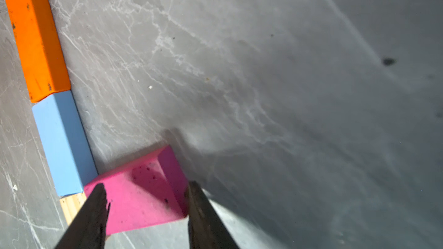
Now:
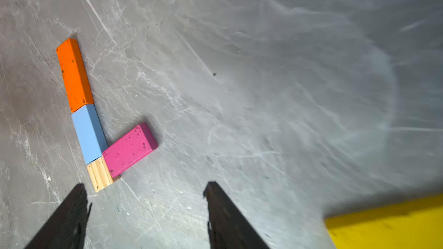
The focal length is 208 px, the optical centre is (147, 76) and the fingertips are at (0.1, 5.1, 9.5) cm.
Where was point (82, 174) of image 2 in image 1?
[57, 198]
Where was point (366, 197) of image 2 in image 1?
out of view
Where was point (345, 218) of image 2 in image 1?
out of view
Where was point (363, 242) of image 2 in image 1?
out of view
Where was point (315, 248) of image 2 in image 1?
out of view
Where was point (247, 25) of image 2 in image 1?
out of view
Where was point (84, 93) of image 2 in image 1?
[51, 72]
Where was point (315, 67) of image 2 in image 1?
out of view
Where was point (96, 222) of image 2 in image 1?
out of view
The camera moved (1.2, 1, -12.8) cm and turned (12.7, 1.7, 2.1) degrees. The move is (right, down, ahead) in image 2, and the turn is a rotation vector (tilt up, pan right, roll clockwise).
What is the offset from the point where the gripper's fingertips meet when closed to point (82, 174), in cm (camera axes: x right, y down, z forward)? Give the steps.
In image 1: (57, 198)
Lens distortion: small
With the camera's turn undone = (57, 198) rotated by (-12.7, -1.7, -2.1) degrees = (38, 278)
Shift in y = 278 - 174 = 104 px
Pixels from centre = 278 - 76 = 202 px
Depth = (focal length · move down - pixels from centre · move ahead) / shift = (208 · 1 - 202 · (-12.8)) / 104 = (208 - (-2585.6)) / 104 = 2793.6 / 104 = 26.9 cm
Right of the camera ≈ -8.5 cm
Down from the camera ≈ 11.8 cm
Offset = (right, down, depth) - fingertips = (-8.5, 11.8, 26.9) - (0.1, 5.1, 9.5) = (-8.6, 6.7, 17.4) cm
Between the fingers? no
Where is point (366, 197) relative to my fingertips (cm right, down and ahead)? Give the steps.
In image 1: out of view, so can't triangulate
Depth ≈ 14.2 cm
Right of the camera ≈ 15.1 cm
Down from the camera ≈ 7.7 cm
Offset = (right, down, depth) - fingertips = (15.1, 7.7, 14.2) - (0.1, 5.1, 9.5) = (15.0, 2.6, 4.7) cm
Between the fingers? no
